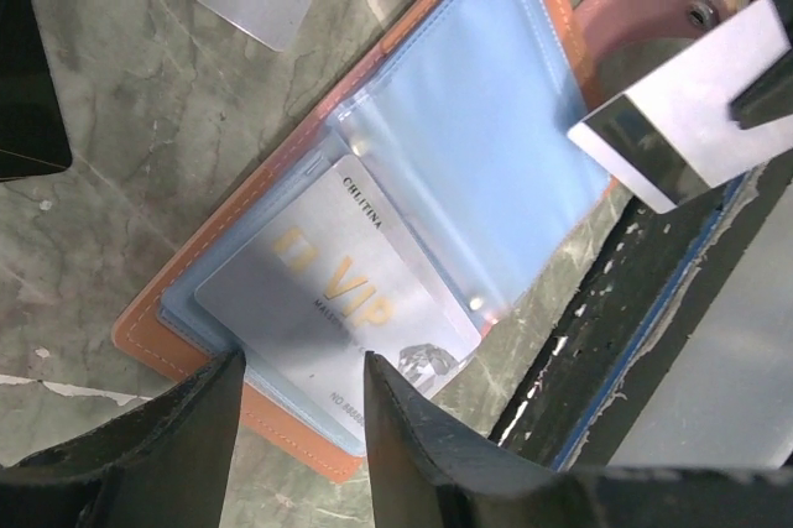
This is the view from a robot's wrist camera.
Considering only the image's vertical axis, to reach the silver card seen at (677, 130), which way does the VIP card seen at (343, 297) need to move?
up
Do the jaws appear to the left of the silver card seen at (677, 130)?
Yes.
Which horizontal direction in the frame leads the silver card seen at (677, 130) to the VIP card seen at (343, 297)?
left
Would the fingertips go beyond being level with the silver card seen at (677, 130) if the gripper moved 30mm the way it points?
No.
